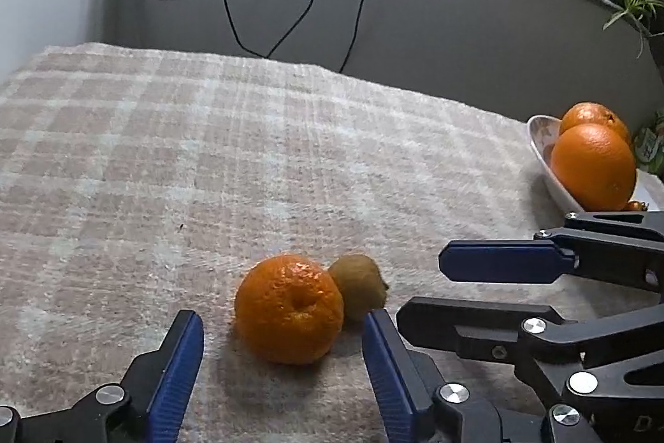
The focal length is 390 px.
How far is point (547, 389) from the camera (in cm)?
8.0
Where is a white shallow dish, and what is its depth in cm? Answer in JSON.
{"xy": [541, 129], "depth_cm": 27.8}
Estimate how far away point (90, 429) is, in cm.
6.4
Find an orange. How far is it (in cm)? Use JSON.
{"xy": [290, 310], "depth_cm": 12.2}
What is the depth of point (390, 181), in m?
0.224
